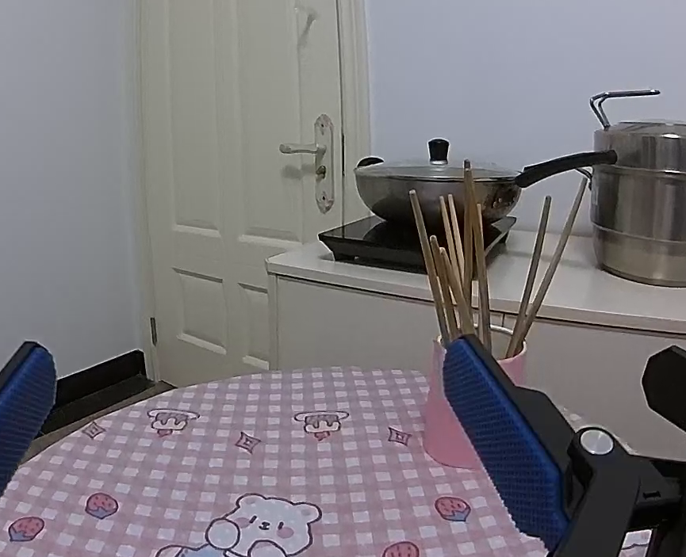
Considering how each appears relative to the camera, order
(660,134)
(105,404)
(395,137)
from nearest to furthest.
1. (660,134)
2. (395,137)
3. (105,404)

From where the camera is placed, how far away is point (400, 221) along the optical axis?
32.77 inches

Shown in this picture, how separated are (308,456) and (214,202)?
1.20 m

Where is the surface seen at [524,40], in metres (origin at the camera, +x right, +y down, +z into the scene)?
(0.421, -0.495, 0.936)

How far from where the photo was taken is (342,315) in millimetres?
758

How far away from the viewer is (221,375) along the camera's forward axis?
1.66 metres

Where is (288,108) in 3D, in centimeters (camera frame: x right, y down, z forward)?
(-14.2, -45.9, 127.0)

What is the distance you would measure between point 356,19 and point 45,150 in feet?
3.54

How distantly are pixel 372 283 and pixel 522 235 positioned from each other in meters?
0.45

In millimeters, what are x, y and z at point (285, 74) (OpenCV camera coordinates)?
(-147, -552, 1248)

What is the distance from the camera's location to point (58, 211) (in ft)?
4.75

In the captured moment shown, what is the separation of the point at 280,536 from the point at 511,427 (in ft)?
0.96

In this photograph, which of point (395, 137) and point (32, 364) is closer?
point (32, 364)

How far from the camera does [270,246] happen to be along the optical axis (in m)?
1.42

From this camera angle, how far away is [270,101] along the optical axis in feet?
4.24

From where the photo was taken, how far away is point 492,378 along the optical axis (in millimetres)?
100

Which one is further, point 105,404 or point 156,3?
point 105,404

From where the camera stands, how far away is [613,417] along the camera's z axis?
581 mm

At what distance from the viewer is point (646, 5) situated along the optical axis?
30.66 inches

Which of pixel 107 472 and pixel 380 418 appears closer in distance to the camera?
pixel 107 472

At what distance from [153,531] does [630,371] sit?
573mm

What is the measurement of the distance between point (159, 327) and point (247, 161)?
79.4cm

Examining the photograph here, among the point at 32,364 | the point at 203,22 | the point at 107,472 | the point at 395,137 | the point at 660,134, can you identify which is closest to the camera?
the point at 32,364
